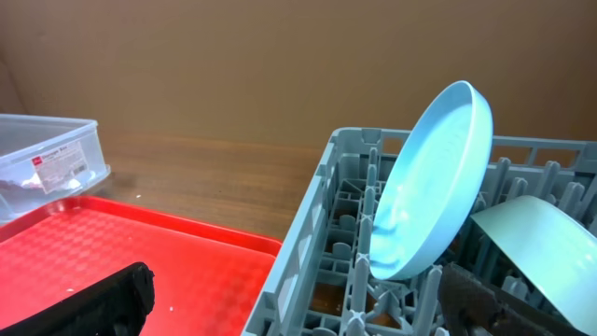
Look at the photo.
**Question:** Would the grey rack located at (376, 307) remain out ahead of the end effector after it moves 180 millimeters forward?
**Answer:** no

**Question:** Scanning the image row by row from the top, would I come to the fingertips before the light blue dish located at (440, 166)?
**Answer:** no

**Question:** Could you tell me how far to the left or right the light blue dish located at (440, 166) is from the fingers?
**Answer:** right 139 millimeters

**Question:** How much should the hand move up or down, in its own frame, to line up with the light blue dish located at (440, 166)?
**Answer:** down 49 millimeters

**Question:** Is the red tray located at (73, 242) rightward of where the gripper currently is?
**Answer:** no

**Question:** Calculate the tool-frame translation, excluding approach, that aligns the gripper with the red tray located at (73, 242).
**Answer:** left 296 millimeters, down 183 millimeters

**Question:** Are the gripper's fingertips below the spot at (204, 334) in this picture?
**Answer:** no

